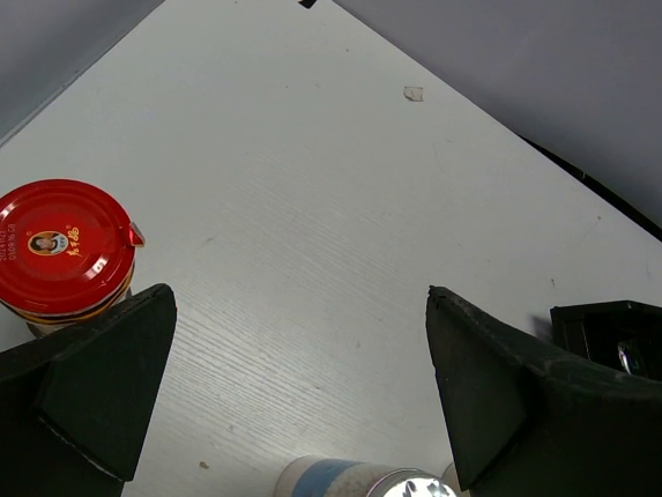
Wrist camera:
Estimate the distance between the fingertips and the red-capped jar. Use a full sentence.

The distance separating the red-capped jar from the fingertips is 12.4 cm.

